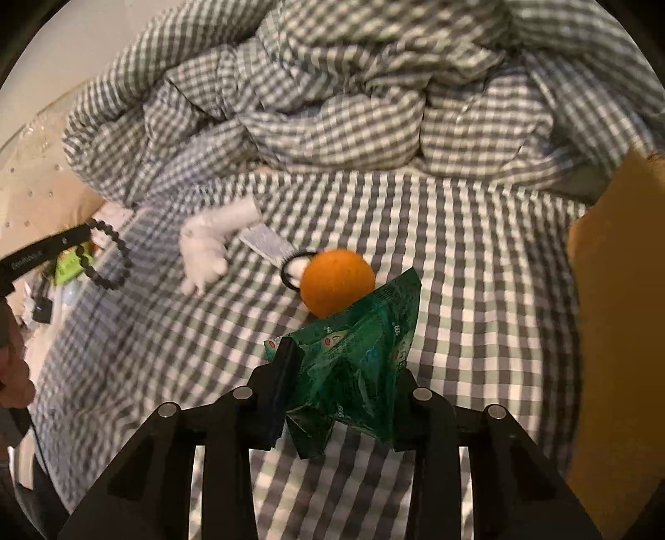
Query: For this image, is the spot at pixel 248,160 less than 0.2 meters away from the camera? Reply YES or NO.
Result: NO
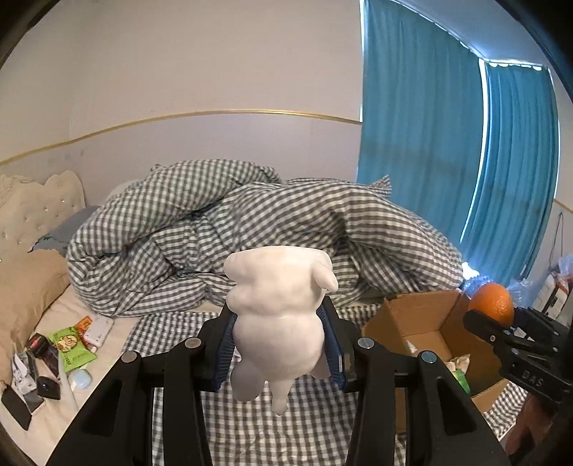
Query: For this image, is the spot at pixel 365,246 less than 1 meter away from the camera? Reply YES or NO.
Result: YES
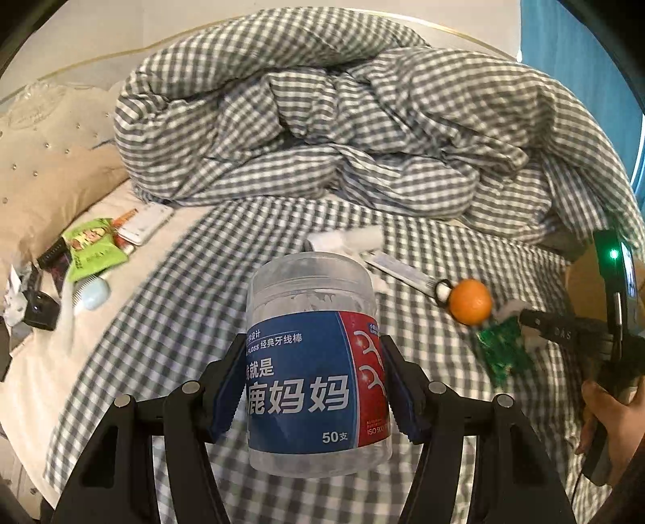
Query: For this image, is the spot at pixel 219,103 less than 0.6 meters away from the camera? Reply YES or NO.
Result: YES
